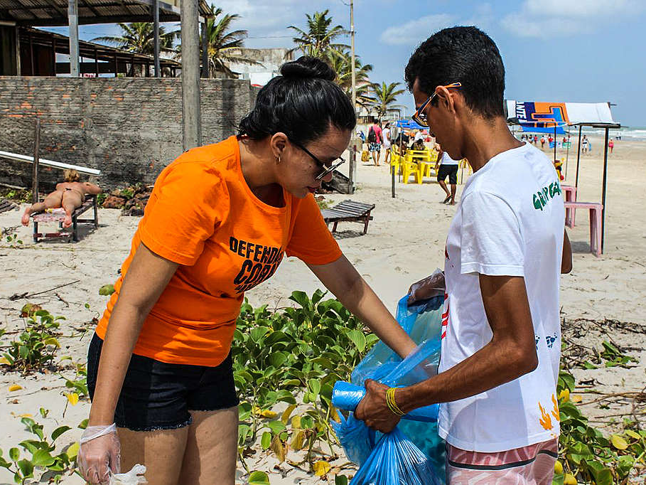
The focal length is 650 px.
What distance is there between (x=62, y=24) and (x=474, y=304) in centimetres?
1910

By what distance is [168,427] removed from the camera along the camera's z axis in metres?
1.82

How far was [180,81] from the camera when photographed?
1150cm

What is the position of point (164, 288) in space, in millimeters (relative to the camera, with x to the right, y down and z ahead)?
(-419, 121, 1720)

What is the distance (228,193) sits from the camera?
1721 mm

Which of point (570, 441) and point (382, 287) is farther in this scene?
point (382, 287)

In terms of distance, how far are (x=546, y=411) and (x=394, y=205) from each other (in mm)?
12087

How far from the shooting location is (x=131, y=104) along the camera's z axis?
11.8 m

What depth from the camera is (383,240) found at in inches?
372

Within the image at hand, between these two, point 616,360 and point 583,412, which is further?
point 616,360

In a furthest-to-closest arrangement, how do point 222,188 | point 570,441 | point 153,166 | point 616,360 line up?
point 153,166 → point 616,360 → point 570,441 → point 222,188

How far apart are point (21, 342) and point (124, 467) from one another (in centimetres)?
314

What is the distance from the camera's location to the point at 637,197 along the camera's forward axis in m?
17.0

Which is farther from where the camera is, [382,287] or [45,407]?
[382,287]

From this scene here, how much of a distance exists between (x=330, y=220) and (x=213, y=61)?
30.4m

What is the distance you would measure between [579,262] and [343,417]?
7216 mm

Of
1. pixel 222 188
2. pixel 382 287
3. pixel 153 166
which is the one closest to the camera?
pixel 222 188

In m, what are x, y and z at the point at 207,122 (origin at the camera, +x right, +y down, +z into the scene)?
(-2.05, -2.14, 11.58)

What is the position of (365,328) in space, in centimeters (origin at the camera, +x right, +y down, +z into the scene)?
(31, 61, 462)

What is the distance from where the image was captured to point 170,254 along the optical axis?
1.64 metres

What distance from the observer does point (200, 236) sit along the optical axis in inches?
65.4

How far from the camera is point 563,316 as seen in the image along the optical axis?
559 centimetres

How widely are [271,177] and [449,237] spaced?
1.82ft
